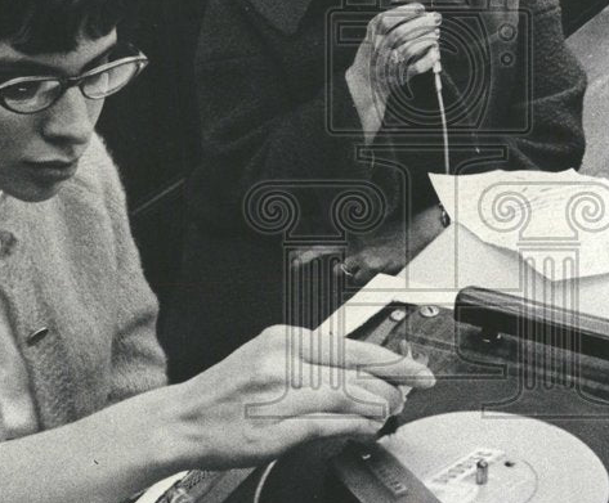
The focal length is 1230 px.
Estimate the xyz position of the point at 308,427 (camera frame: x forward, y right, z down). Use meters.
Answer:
(0.93, 0.00, 0.13)

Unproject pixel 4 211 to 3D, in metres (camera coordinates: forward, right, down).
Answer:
(1.03, -0.24, -0.03)

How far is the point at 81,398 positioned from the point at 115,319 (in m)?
0.08

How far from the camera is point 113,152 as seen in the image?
1.06 meters

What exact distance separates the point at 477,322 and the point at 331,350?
15 centimetres

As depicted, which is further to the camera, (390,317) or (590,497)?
(390,317)

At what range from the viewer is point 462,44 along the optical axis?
3.64 ft

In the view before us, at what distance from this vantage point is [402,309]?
3.65 feet

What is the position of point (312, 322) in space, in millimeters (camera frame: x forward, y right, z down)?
(1149, 8, 65)

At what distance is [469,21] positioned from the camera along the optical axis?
1.11 m

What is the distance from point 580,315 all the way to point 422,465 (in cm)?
22

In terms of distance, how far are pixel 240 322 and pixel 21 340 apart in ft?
0.64

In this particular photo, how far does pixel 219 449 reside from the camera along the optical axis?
0.97 meters

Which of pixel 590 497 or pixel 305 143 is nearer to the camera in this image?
pixel 590 497

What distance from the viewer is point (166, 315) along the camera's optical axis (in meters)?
1.13

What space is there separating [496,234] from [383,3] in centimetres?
25

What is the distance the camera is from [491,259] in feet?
3.86

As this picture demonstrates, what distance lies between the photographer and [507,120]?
1148 millimetres

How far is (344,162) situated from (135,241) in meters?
0.20

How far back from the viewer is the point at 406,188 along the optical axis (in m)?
1.16
